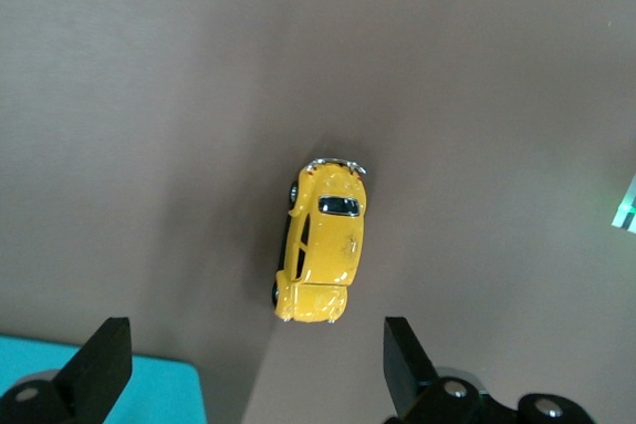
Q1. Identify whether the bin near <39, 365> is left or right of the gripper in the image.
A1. left

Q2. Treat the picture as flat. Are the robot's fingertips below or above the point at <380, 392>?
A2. Above.

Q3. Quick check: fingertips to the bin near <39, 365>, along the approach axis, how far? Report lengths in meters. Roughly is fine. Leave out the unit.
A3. 0.07

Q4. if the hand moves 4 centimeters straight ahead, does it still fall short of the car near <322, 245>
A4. Yes.

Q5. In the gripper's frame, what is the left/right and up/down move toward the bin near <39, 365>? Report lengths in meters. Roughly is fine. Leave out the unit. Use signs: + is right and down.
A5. [-0.13, +0.06]

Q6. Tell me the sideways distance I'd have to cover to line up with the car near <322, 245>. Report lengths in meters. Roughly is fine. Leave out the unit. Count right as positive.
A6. +0.03

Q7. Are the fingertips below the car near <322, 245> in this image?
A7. Yes.

